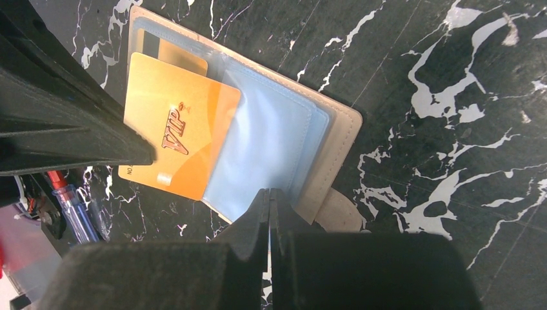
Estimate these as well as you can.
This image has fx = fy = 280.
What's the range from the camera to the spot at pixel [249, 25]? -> 13.9 cm.
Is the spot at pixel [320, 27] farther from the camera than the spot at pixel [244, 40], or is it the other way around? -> The spot at pixel [244, 40].
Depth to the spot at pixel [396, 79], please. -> 11.1 cm.
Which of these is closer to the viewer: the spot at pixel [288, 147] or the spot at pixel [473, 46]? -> The spot at pixel [473, 46].
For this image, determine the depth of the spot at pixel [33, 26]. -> 13.0 cm.
